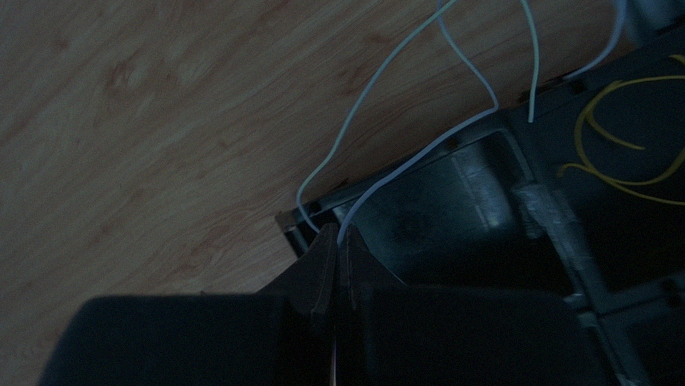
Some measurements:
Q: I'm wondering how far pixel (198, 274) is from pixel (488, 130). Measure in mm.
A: 299
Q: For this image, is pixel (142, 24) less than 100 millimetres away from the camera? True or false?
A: False.
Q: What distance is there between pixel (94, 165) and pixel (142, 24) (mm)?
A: 151
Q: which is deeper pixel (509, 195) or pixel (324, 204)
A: pixel (509, 195)
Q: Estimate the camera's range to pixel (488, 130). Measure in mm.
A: 183
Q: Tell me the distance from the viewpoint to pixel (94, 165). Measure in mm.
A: 353
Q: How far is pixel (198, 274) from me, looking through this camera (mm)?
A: 348
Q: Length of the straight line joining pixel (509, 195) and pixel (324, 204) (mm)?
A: 145
